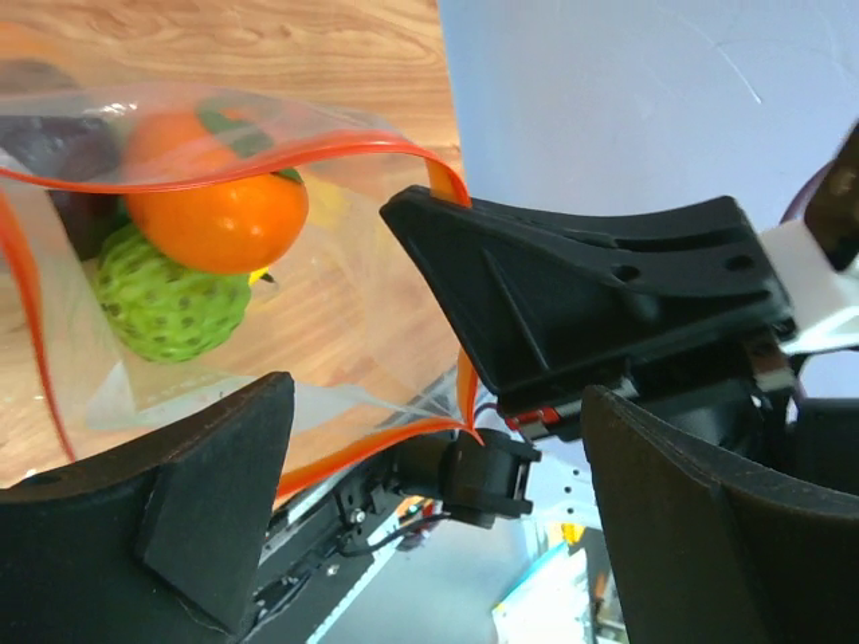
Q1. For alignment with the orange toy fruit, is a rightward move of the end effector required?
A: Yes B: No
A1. B

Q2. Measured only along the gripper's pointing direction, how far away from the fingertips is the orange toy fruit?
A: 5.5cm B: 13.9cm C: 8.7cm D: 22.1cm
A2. C

